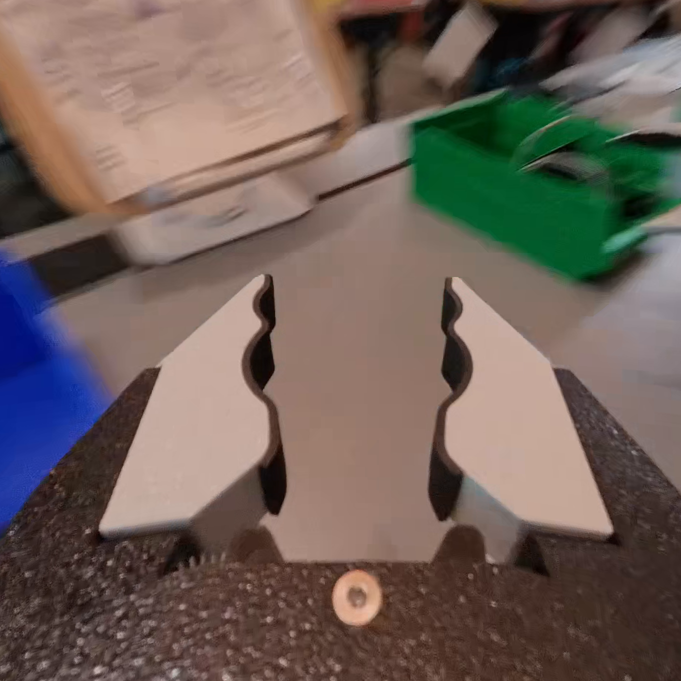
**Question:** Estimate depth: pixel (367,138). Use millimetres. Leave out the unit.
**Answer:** 733

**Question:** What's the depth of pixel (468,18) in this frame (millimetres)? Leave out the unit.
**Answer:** 2814

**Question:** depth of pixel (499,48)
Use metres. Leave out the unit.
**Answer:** 2.84

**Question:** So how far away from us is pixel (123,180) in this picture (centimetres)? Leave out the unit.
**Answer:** 36

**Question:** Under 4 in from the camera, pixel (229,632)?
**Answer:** Yes

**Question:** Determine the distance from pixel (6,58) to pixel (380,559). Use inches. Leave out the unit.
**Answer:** 18

